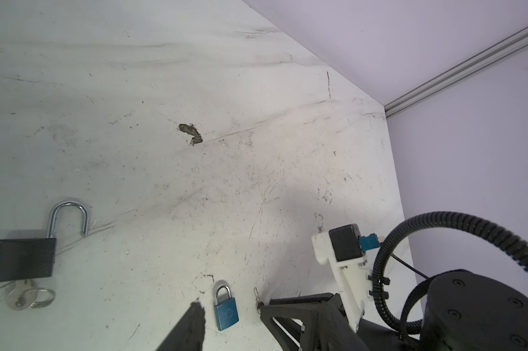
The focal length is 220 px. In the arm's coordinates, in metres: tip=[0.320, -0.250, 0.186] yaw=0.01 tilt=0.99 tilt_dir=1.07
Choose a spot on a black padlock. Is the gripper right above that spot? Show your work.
Black padlock: at (23, 260)
Where the gripper would land: (163, 296)
Error right in the picture ≈ -0.106 m
Error up in the picture ≈ 0.028 m
Picture right, in the arm's axes = (cos(yaw), sin(yaw)) = (cos(0.01), sin(0.01)) = (1.000, 0.010)
Picture up, in the arm's axes = (-sin(yaw), cos(yaw)) = (-0.010, 1.000)
Move = error right * picture right + error up * picture up = -0.106 * (1.000, 0.010) + 0.028 * (-0.010, 1.000) = (-0.106, 0.027) m
New position = tip + move = (0.320, -0.250) + (-0.106, 0.027) = (0.214, -0.223) m
Distance to move = sqrt((-0.106)^2 + 0.027^2) = 0.109 m
Lined up (within 0.02 m)? 0.109 >= 0.02, so no
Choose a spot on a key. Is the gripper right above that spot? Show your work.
Key: at (257, 299)
Where the gripper would land: (163, 296)
Error right in the picture ≈ 0.114 m
Error up in the picture ≈ -0.010 m
Picture right, in the arm's axes = (cos(yaw), sin(yaw)) = (cos(0.01), sin(0.01)) = (1.000, 0.010)
Picture up, in the arm's axes = (-sin(yaw), cos(yaw)) = (-0.010, 1.000)
Move = error right * picture right + error up * picture up = 0.114 * (1.000, 0.010) + (-0.010) * (-0.010, 1.000) = (0.114, -0.009) m
New position = tip + move = (0.320, -0.250) + (0.114, -0.009) = (0.434, -0.259) m
Distance to move = sqrt(0.114^2 + (-0.009)^2) = 0.114 m
Lined up (within 0.02 m)? 0.114 >= 0.02, so no
